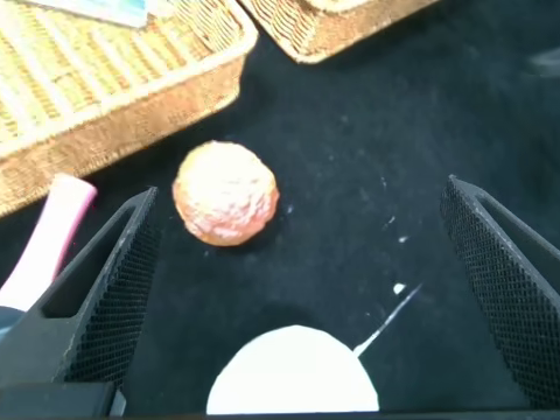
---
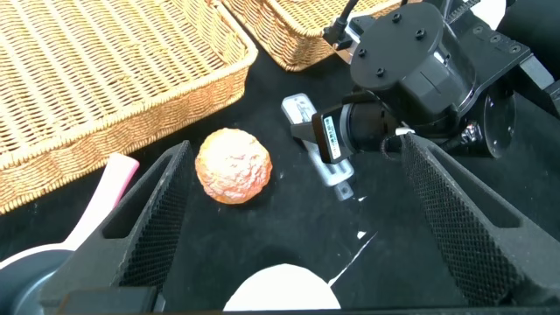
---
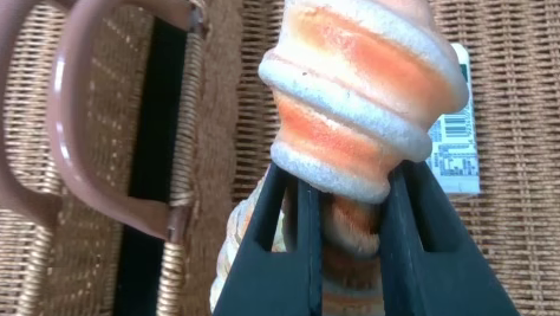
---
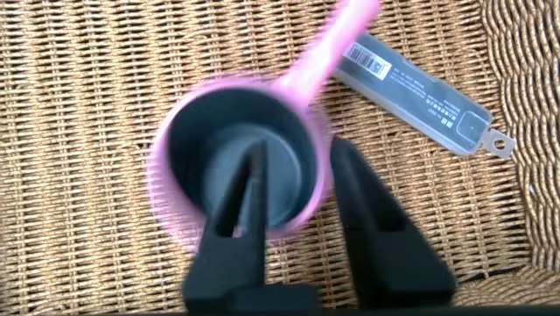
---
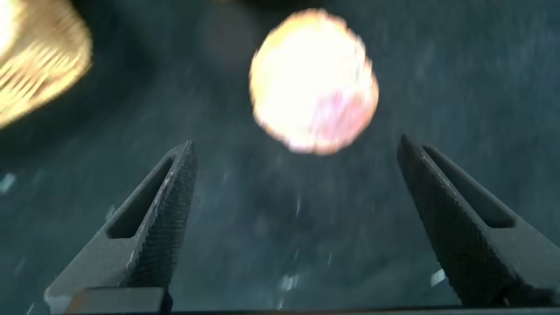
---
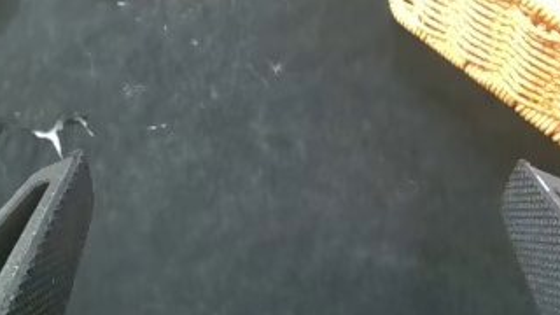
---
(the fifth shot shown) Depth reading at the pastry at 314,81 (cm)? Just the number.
14.3

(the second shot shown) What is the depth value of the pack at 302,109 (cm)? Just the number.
36.5

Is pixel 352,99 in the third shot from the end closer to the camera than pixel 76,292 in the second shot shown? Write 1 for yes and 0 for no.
0

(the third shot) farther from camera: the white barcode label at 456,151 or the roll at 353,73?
white barcode label

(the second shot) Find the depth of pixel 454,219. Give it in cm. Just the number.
9.0

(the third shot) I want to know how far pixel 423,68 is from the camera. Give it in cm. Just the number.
8.5

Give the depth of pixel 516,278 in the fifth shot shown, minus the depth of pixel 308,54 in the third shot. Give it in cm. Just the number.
-2.7

